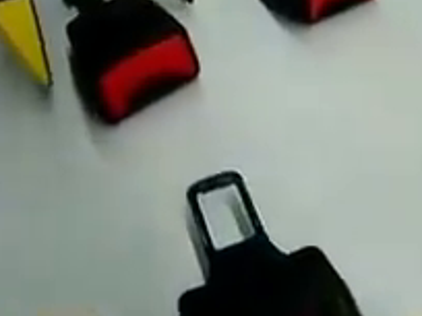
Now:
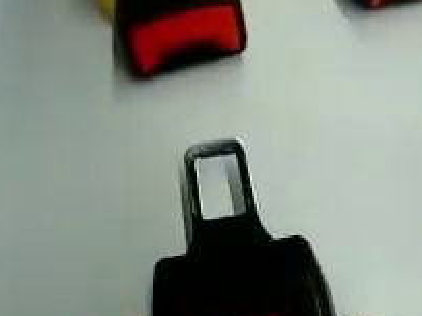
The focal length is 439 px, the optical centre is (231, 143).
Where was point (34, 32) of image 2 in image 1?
[8, 100]
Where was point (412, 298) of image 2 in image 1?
[394, 269]
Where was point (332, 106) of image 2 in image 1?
[287, 114]
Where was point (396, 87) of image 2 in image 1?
[344, 86]
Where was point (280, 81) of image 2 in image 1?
[236, 102]
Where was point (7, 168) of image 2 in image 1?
[1, 223]
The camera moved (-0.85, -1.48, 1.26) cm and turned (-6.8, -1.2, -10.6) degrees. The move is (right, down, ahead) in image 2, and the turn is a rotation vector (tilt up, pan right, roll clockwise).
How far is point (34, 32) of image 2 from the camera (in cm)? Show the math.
In image 1: (8, 100)
Lens distortion: too large to triangulate
Depth by eye: about 21.8 cm
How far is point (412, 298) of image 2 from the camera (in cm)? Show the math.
In image 1: (394, 269)
Lens distortion: too large to triangulate
Depth by eye: about 13.0 cm
